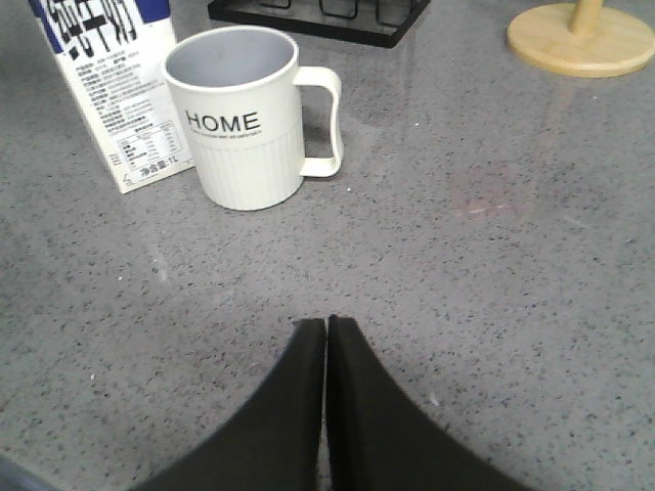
(1) Who's farther from the camera here, the spot at pixel (579,42) or the cup at (241,116)?
Solution: spot at pixel (579,42)
(2) what's the real distance the cup at (241,116) to the spot at pixel (130,282)
In inches, please. Leave out the unit.
Solution: 4.9
(3) What's the z-distance of the spot at pixel (310,253) from the camera, in inches? Leave out the unit.
Solution: 12.7
(4) Quick check: how far is the spot at pixel (77,274) from the milk at (113,91), in inches? Leave out the unit.
Solution: 4.7
(5) distance camera the milk at (113,91)
In inches, please. Leave out the unit.
Solution: 13.0
(6) Can you tell me whether the spot at pixel (648,59) or the spot at pixel (420,21) is closer to the camera?
Solution: spot at pixel (648,59)
(7) When you look at this photo, can you tell me which of the two, the spot at pixel (503,73) or the spot at pixel (77,274), is positioned farther away from the camera that took it?
Solution: spot at pixel (503,73)
(8) What's the camera's distance to the spot at pixel (130,282), in inches? Leave out the unit.
Solution: 12.3
